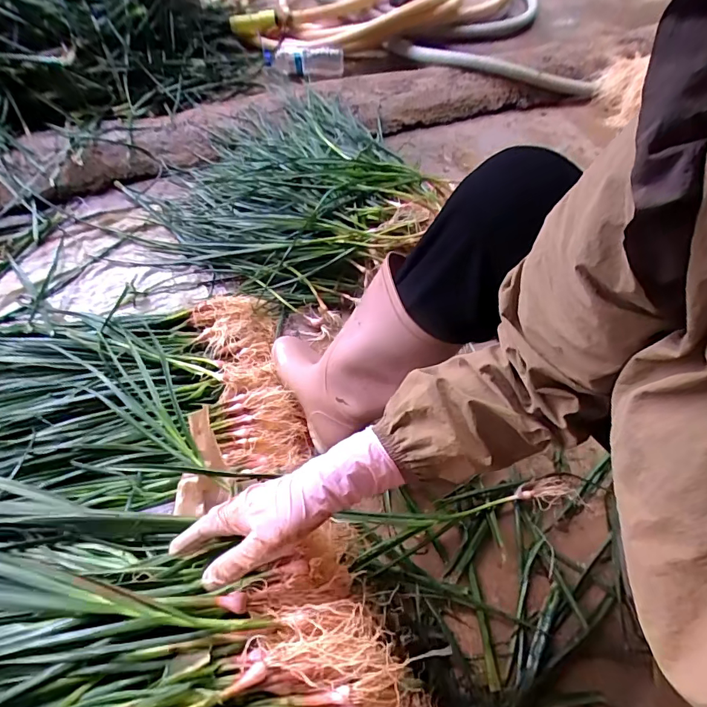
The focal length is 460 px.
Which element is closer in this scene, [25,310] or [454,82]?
[25,310]

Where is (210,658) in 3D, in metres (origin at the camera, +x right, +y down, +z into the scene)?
(-0.125, 0.266, 0.399)

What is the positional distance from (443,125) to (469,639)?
1.077 metres

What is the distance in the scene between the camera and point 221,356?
797 mm

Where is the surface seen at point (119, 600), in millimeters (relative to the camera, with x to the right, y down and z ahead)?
(-208, 220, 407)

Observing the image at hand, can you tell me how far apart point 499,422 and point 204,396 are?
513 millimetres

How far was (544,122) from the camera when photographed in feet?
3.817

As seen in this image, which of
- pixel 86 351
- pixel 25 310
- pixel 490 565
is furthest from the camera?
pixel 25 310

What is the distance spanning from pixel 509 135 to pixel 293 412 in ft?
3.004

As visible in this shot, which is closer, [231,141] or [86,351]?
[86,351]

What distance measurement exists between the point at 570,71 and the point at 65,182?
124.3 centimetres

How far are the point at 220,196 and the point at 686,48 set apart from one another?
93.7 centimetres

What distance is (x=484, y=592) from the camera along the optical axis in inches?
25.94

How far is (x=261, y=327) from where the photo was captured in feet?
2.776

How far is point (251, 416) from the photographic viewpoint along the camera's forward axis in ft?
2.374

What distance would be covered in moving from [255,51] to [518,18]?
2.381 ft

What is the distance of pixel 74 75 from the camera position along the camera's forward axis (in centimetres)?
101.8

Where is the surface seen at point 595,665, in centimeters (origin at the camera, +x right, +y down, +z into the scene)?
(32.6, 42.0, 61.7)

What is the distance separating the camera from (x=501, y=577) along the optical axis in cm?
67.0

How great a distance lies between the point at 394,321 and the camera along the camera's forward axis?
0.527 metres

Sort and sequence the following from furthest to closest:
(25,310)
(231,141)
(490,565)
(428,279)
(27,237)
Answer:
(231,141), (27,237), (25,310), (490,565), (428,279)

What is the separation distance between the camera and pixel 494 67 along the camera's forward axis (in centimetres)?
115.5
